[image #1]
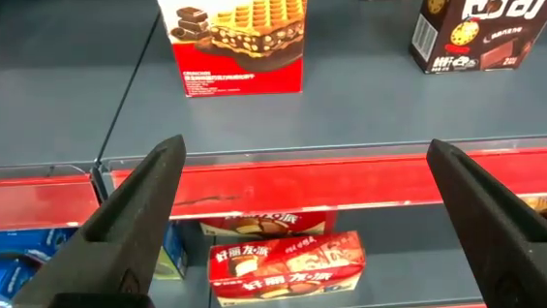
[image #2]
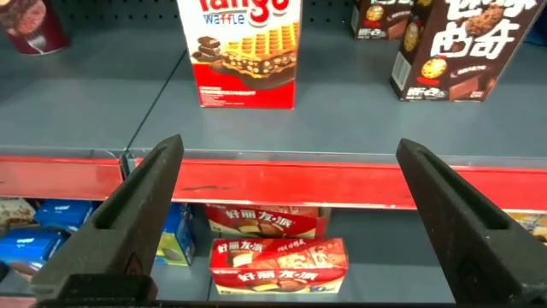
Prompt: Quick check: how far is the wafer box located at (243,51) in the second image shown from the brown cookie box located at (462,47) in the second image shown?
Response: 0.205 meters.

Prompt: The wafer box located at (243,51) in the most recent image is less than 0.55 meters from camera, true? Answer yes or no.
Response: Yes.

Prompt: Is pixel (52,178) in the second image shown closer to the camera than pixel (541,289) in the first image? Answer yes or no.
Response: No.

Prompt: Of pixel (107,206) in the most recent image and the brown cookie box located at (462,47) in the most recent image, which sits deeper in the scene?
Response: The brown cookie box located at (462,47) in the most recent image.

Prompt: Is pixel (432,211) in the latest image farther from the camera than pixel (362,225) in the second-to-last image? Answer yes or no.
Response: No.

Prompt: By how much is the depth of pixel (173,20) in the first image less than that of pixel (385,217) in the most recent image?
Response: 0.447 meters.

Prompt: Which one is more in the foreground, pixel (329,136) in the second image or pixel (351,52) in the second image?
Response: Pixel (329,136) in the second image.

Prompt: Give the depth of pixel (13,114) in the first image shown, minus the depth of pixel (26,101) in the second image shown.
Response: -0.044 meters.

